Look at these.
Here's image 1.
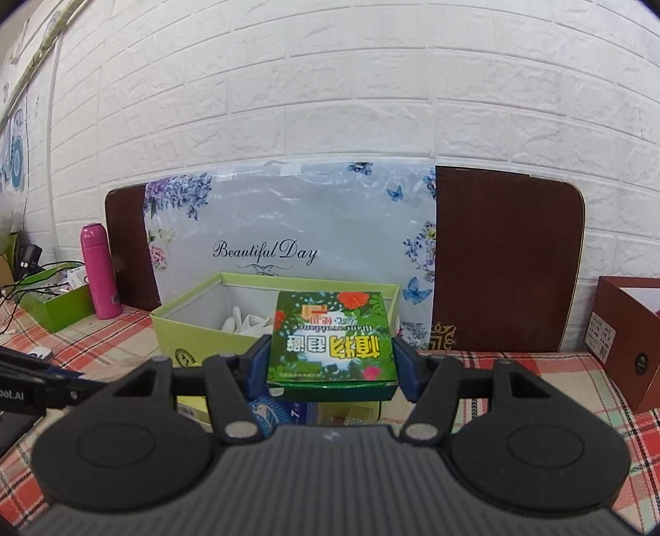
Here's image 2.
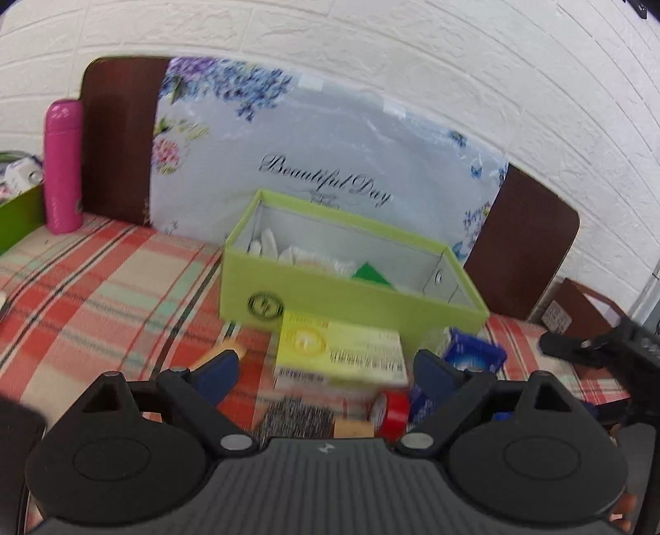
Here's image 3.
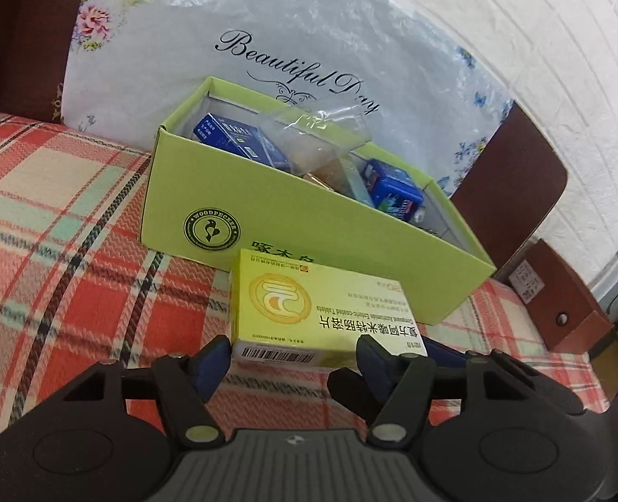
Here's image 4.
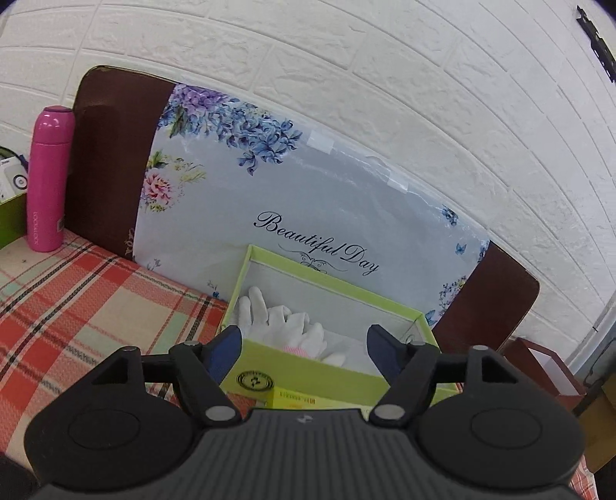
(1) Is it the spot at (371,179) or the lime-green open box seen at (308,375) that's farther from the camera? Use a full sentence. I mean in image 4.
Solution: Of the spot at (371,179) and the lime-green open box seen at (308,375), the camera is farther from the spot at (371,179).
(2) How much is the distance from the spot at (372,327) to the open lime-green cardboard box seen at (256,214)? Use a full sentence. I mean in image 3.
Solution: The 3D distance between the spot at (372,327) and the open lime-green cardboard box seen at (256,214) comes to 94 mm.
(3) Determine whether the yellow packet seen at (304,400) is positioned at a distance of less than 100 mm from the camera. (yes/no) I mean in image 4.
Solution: no
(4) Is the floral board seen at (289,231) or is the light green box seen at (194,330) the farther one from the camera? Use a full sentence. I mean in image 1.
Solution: Of the floral board seen at (289,231) and the light green box seen at (194,330), the more remote from the camera is the floral board.
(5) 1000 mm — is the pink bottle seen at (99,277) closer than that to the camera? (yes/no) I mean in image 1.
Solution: yes
